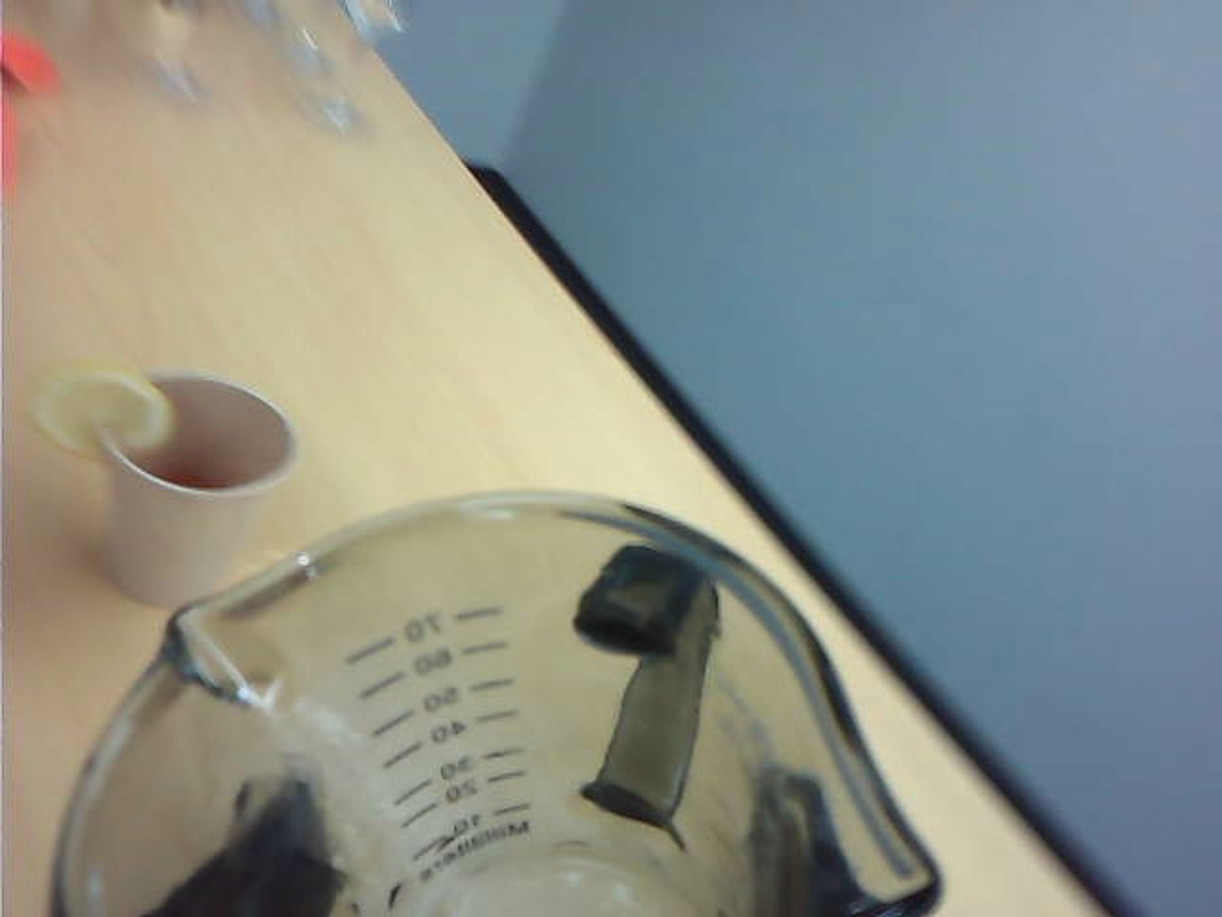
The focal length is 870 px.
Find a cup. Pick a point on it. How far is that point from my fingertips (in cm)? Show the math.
Where the fingertips would meet: at (540, 793), depth ≈ 9.6 cm
Cup: at (188, 497), depth ≈ 34.8 cm
Ahead = object depth - fingertip depth = 34.8 - 9.6 = 25.2 cm
Right of the fingertips ≈ -16.4 cm
Down from the fingertips ≈ -2.0 cm
Total distance = sqrt(ahead^2 + right^2 + down^2) = sqrt(25.2^2 + (-16.4)^2 + (-2.0)^2) = 30.1 cm
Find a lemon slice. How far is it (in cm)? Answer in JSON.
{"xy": [79, 402], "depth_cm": 33.7}
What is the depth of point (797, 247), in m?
1.577
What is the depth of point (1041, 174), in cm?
121.7
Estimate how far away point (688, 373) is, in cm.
183.0
